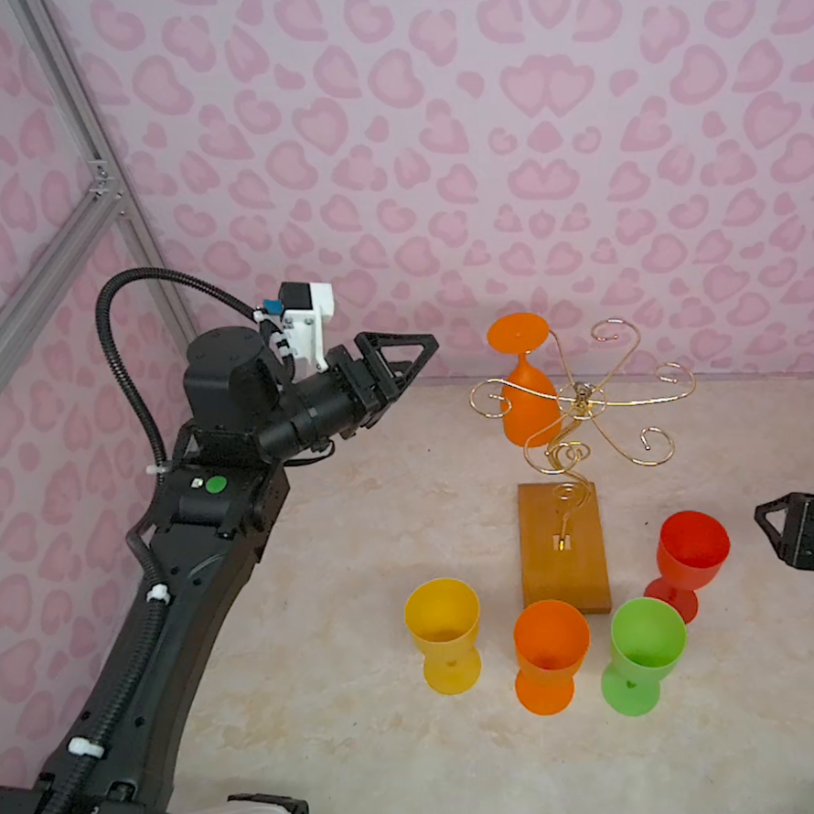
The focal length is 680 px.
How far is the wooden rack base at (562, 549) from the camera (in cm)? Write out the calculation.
True span ≈ 12.2 cm
Edge pixels: (520, 551), (603, 547)
Apparent span = √((603 − 520)² + (551 − 547)²) = 83 px
Distance from the camera = focal length × true span ÷ apparent span = 680 × 12.2 ÷ 83 = 100.0 cm
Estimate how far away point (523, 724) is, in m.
0.86
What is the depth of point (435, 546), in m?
1.02
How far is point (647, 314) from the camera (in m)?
1.16
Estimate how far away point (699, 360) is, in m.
1.25
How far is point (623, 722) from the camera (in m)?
0.86
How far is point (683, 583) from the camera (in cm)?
86.6
